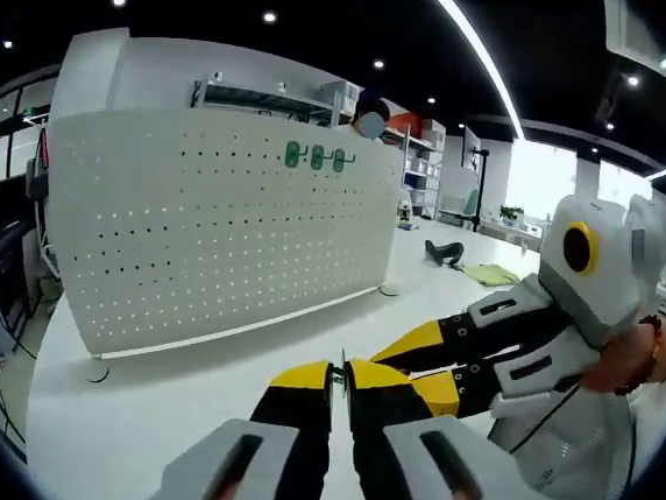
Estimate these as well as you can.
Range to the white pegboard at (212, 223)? 334 mm
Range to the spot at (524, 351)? 93 mm
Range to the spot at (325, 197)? 458 mm
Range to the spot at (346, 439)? 236 mm
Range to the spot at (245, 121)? 314 mm
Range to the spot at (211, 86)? 1613 mm
